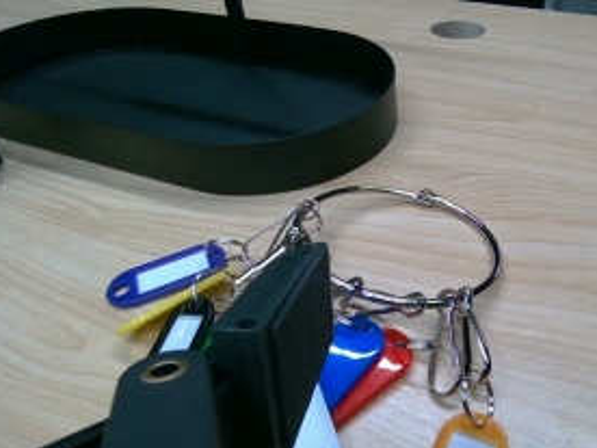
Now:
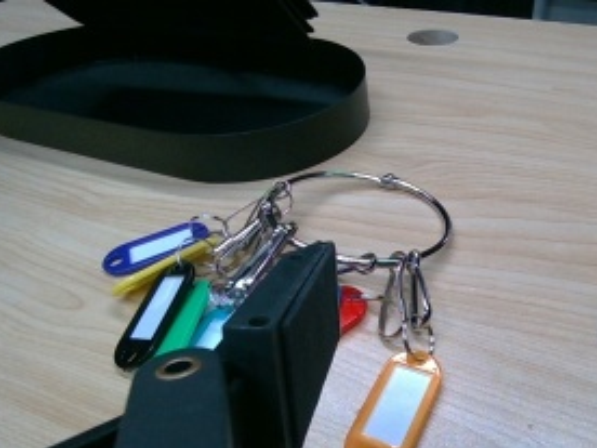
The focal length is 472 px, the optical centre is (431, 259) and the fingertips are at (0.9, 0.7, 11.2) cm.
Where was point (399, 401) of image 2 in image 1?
out of view
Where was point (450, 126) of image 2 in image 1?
[487, 132]
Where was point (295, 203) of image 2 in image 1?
[323, 224]
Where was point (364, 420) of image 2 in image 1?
out of view
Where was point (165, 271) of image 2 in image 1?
[179, 308]
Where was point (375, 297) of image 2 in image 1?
[424, 344]
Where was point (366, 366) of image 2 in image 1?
[418, 431]
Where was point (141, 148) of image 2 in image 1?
[149, 155]
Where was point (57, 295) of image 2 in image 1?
[54, 331]
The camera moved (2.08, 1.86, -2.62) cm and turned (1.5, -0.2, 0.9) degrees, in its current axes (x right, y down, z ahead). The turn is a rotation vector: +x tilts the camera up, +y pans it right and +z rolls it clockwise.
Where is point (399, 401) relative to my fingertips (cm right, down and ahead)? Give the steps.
Same point in image 1: out of view, so can't triangulate
Depth by eye ≈ 15.9 cm
Right of the camera = (x - centre x) × depth / focal length = (399 - 431) × 15.9 / 472 = -1.1 cm
Down from the camera = (y - centre y) × depth / focal length = (401 - 259) × 15.9 / 472 = 4.8 cm
Offset = (right, down, depth) - fingertips = (-1.1, 4.8, 15.9) - (0.9, 0.7, 11.2) = (-2.0, 4.1, 4.7) cm
Between the fingers? no
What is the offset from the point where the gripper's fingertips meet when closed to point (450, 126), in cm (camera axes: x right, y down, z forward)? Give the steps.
Same point in image 1: (487, 132)
Lens distortion: small
With the camera's turn undone = (487, 132) rotated by (-1.5, 0.2, -0.9) degrees = (486, 144)
Disparity in x = 486 - 450 = 36 px
Pixels from centre = 486 - 431 = 55 px
Depth = (focal length × move right - pixels from centre × move ahead) / disparity = (472 × 2.08 - 55 × (-2.62)) / 36 = (981.76 - (-144.1)) / 36 = 1125.86 / 36 = 31.3 cm
Right of the camera = (x - centre x) × depth / focal length = (450 - 431) × 31.3 / 472 = 1.3 cm
Down from the camera = (y - centre y) × depth / focal length = (126 - 259) × 31.3 / 472 = -8.8 cm
Offset = (right, down, depth) - fingertips = (1.3, -8.8, 31.3) - (0.9, 0.7, 11.2) = (0.4, -9.5, 20.1) cm
Between the fingers? no
